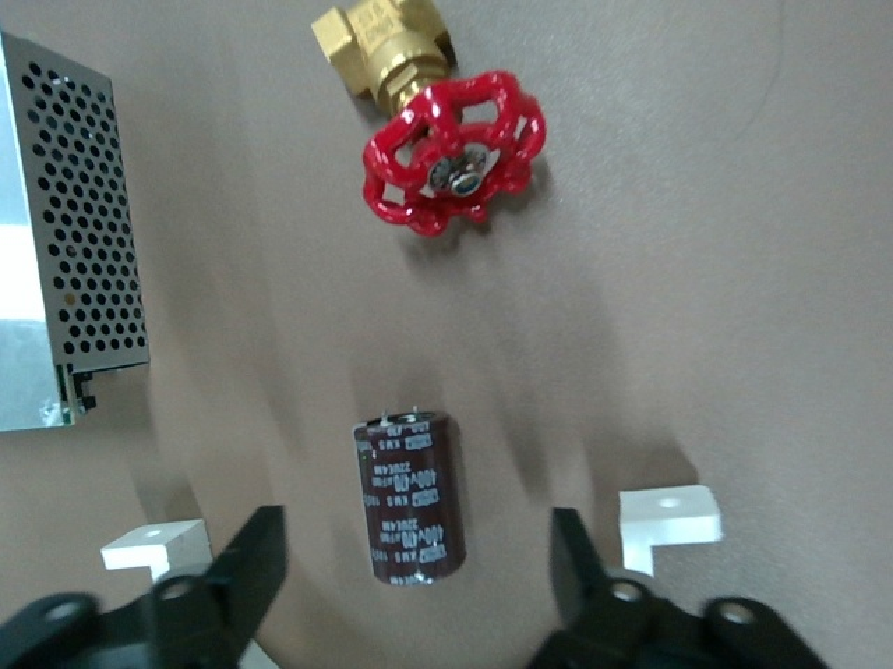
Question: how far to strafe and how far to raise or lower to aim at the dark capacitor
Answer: Left 0.1 inches, then up 0.7 inches.

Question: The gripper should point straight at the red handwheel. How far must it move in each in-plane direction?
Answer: Right 0.5 inches, then up 4.3 inches.

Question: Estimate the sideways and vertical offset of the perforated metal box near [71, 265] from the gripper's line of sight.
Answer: Left 4.5 inches, then up 3.4 inches.

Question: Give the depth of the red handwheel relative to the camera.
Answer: Approximately 5.0 inches.

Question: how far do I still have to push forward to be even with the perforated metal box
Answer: Approximately 0.8 inches.

